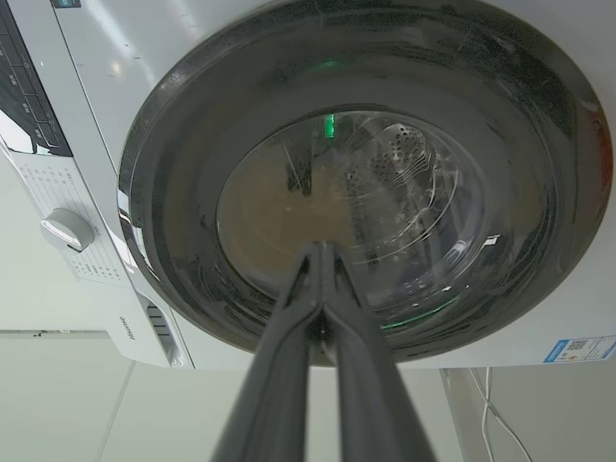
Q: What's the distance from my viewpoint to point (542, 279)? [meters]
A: 0.416
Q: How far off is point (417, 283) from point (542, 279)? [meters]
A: 0.148
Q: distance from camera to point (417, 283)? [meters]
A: 0.499
